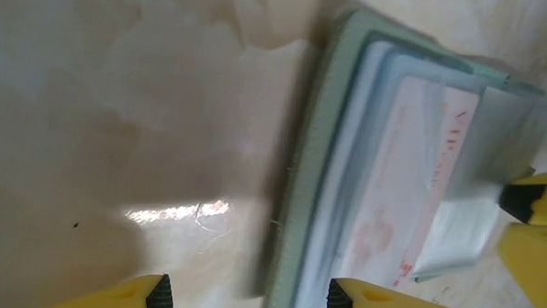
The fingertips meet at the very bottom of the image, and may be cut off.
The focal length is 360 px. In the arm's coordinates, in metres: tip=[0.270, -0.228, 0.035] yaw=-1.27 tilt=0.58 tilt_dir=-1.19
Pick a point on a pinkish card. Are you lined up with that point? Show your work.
Pinkish card: pixel (408, 188)
Going straight down, the gripper lands at: (210, 249)
Gap right in the image ~ 0.073 m
Gap up in the image ~ 0.008 m
Image right, in the arm's axes = (cos(yaw), sin(yaw)) = (cos(-1.27), sin(-1.27)) = (0.296, -0.955)
Image up, in the arm's axes = (-sin(yaw), cos(yaw)) = (0.955, 0.296)
Move = gap right * image right + gap up * image up = 0.073 * (0.296, -0.955) + 0.008 * (0.955, 0.296) = (0.029, -0.067) m
New position = tip + move = (0.270, -0.228) + (0.029, -0.067) = (0.299, -0.295) m
Length of the move = sqrt(0.029**2 + (-0.067)**2) = 0.073 m
Lined up (within 0.02 m)? 0.073 >= 0.02, so no
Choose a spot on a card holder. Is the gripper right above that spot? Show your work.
Card holder: pixel (329, 170)
Going straight down, the gripper lands at: (210, 249)
Gap right in the image ~ 0.035 m
Gap up in the image ~ 0.023 m
Image right, in the arm's axes = (cos(yaw), sin(yaw)) = (cos(-1.27), sin(-1.27)) = (0.296, -0.955)
Image up, in the arm's axes = (-sin(yaw), cos(yaw)) = (0.955, 0.296)
Move = gap right * image right + gap up * image up = 0.035 * (0.296, -0.955) + 0.023 * (0.955, 0.296) = (0.032, -0.027) m
New position = tip + move = (0.270, -0.228) + (0.032, -0.027) = (0.302, -0.255) m
Length of the move = sqrt(0.032**2 + (-0.027)**2) = 0.042 m
Lined up (within 0.02 m)? 0.042 >= 0.02, so no
